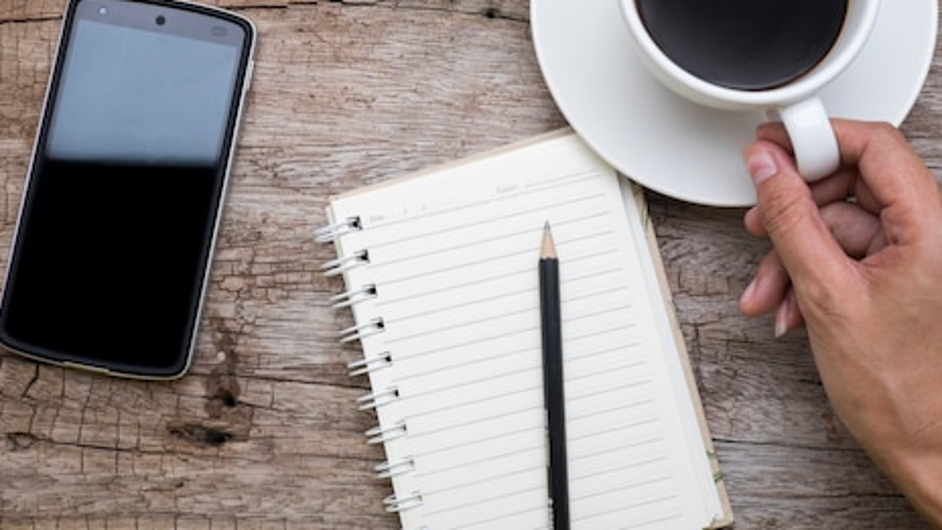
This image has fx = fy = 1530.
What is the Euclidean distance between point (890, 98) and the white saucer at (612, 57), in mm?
99 millimetres

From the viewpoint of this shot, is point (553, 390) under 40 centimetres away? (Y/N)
N

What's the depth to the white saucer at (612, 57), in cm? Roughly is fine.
55 centimetres

